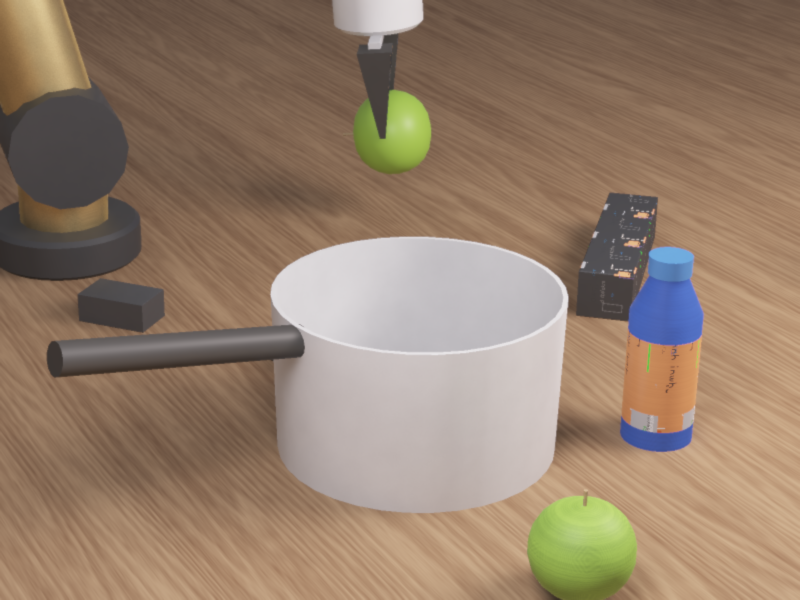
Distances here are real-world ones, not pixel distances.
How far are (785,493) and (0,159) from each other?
93.8cm

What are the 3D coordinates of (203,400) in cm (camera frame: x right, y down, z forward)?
(-14.4, 7.4, 122.7)

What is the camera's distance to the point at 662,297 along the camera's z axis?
1.129 m

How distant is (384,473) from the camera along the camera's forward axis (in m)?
1.075

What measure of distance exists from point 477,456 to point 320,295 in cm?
19.5

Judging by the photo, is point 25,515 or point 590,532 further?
point 25,515

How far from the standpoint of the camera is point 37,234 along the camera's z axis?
1.430 meters

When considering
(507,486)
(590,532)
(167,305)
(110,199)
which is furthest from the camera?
(110,199)

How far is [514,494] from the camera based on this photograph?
1.108 m

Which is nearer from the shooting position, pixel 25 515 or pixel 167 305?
pixel 25 515

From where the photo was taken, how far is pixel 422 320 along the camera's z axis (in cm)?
124.1

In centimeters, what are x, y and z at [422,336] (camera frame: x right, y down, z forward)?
(1.7, 2.7, 124.5)

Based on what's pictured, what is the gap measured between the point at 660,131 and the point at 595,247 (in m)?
0.467

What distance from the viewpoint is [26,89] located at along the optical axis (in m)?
1.379

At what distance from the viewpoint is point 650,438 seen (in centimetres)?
116.3

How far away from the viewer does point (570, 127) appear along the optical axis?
72.61 inches

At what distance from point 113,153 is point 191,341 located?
0.427 meters
